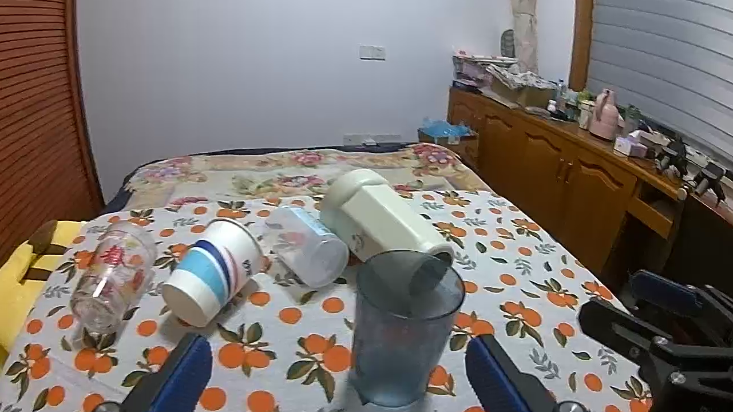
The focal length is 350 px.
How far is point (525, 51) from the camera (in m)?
1.780
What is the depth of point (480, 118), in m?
1.957
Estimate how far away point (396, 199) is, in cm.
34.9
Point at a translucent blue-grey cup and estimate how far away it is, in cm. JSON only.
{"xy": [408, 294], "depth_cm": 19.7}
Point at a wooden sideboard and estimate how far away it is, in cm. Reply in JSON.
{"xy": [586, 193], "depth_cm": 126.3}
